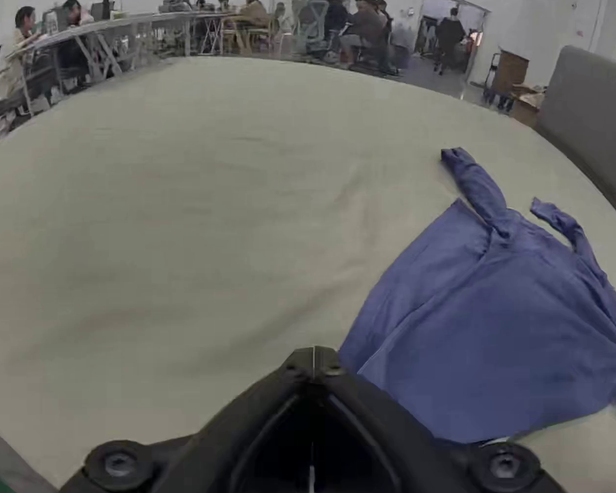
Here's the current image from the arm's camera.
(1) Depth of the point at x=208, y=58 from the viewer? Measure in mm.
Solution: About 1131 mm.
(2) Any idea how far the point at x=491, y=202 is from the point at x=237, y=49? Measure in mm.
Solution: About 4994 mm.
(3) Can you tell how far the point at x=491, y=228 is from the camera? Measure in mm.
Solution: About 361 mm.
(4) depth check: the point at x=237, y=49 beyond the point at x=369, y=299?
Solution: Yes.
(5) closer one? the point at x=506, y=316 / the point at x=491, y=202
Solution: The point at x=506, y=316.
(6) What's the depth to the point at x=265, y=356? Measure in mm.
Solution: About 213 mm.
